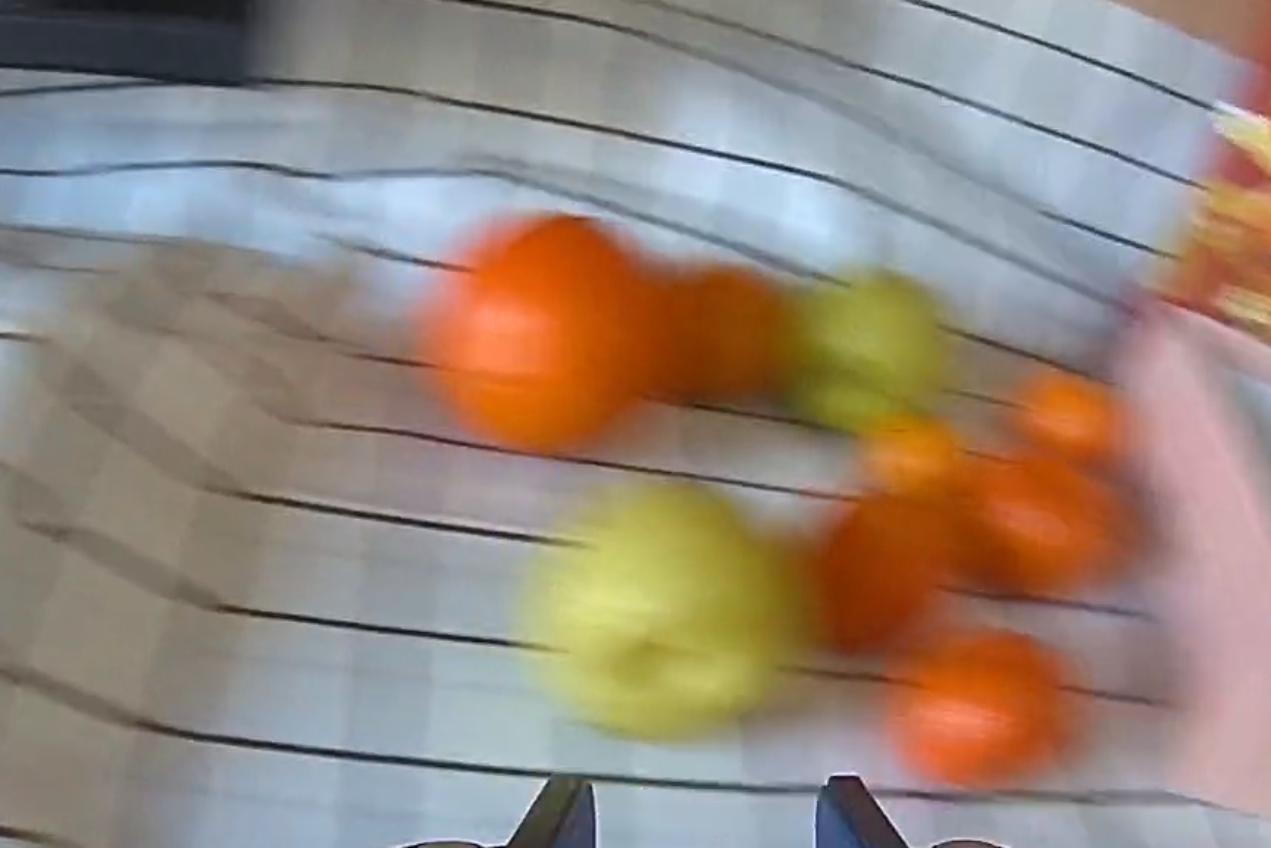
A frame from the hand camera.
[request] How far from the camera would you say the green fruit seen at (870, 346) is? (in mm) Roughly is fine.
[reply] 352 millimeters
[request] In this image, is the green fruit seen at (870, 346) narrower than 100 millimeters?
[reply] Yes
